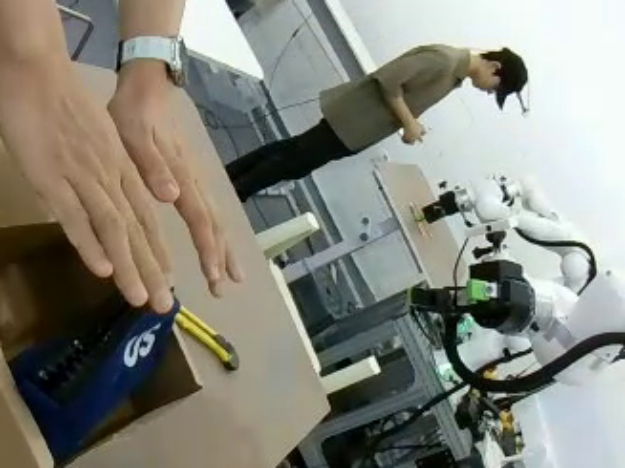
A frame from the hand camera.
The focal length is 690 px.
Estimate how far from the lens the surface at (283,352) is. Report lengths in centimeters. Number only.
104.7
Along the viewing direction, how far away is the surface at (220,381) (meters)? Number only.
0.834
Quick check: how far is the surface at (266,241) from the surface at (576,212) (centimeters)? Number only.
299.1
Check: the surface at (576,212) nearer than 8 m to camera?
yes
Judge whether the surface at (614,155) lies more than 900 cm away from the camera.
no
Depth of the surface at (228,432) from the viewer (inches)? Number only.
31.4
